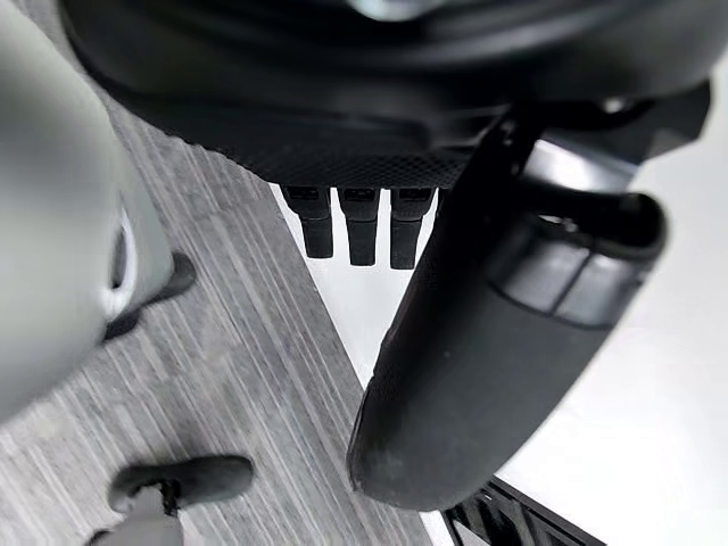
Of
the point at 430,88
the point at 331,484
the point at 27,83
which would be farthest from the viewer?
the point at 331,484

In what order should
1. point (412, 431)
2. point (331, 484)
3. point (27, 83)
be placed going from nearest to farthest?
point (412, 431) → point (27, 83) → point (331, 484)

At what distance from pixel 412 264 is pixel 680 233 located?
0.11m

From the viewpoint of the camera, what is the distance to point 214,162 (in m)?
0.56

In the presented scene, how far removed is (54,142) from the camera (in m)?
0.16

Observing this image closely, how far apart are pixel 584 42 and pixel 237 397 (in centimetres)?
62.0

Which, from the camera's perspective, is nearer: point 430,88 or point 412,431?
point 430,88

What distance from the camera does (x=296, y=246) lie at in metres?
0.61

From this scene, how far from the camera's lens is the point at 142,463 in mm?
507

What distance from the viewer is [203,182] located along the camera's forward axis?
1.826ft

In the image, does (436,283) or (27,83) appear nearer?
(436,283)

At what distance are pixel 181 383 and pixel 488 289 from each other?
602mm

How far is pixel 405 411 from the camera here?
6.4 cm

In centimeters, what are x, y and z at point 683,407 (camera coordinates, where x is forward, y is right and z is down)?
(15.8, 14.3, 5.7)

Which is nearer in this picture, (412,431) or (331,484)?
(412,431)

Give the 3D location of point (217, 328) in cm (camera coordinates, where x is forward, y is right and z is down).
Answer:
(55.4, -26.6, 6.6)

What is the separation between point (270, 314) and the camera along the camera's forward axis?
0.59 meters

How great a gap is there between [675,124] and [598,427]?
212 millimetres

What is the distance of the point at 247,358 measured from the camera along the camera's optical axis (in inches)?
22.41

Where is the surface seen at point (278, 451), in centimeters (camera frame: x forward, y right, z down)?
(58.1, -17.5, 28.1)

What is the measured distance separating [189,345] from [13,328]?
1.364 feet

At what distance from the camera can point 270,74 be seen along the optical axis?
0.147ft

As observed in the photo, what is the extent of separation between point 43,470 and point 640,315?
2.342ft
